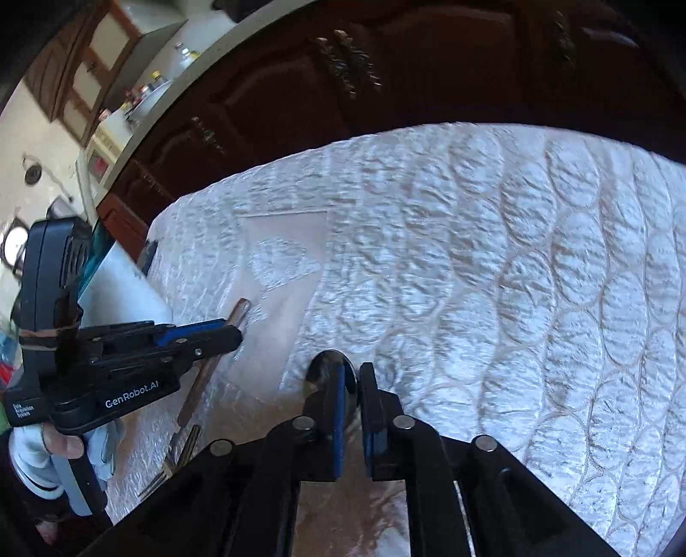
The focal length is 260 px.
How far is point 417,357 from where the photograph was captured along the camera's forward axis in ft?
0.399

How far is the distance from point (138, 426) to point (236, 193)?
0.259 meters

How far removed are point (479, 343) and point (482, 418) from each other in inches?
1.36

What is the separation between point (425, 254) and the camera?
0.440 ft

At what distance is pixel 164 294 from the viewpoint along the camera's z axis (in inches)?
11.23

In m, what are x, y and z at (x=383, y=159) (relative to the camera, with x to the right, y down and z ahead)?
(0.023, -0.088, 0.142)

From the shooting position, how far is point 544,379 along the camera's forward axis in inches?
3.51

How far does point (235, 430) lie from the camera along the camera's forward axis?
0.473ft

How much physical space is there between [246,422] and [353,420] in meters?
0.072

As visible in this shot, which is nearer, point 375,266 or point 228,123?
point 375,266

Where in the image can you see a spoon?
(331,366)

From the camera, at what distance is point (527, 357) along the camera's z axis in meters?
0.097

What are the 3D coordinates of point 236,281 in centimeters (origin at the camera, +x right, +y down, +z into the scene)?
(-9.4, -2.0, 21.4)

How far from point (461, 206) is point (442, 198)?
1.1cm

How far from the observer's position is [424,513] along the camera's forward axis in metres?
0.042

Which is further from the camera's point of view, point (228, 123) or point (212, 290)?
point (228, 123)

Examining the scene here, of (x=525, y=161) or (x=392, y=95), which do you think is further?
(x=392, y=95)

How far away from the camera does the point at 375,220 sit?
5.88 inches
